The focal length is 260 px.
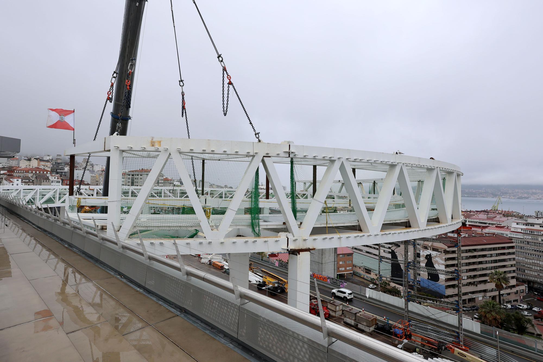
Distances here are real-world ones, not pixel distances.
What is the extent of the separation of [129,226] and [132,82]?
809 cm

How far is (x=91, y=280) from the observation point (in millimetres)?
4996

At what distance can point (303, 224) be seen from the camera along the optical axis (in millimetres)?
9680

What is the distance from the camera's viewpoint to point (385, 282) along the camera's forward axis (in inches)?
1665

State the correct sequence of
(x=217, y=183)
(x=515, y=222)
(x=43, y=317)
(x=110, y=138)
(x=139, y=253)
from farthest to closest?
(x=515, y=222), (x=217, y=183), (x=110, y=138), (x=139, y=253), (x=43, y=317)

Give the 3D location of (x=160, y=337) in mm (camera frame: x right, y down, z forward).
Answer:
(-1334, 1884, 3164)

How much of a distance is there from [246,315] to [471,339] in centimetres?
2569

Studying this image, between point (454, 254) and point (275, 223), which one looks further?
point (454, 254)

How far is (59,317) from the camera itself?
11.7ft

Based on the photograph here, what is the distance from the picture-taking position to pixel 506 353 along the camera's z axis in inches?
767

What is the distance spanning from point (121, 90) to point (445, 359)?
1558 cm

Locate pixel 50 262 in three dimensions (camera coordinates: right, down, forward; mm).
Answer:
(-5168, 1901, 6141)

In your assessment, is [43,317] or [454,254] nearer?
[43,317]

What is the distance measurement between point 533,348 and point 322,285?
17155 millimetres

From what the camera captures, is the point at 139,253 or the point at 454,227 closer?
the point at 139,253

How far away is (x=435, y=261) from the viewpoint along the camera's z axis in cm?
5228

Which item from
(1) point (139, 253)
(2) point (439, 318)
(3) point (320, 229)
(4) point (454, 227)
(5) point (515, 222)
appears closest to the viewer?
(1) point (139, 253)

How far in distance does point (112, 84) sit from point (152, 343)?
14298 mm

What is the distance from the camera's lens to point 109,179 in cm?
794

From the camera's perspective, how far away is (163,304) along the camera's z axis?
13.3ft

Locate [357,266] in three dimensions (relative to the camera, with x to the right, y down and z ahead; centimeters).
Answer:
(1968, 1940, 5988)

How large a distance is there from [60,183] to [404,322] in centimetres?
8322

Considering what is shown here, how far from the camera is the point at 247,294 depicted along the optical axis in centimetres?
329
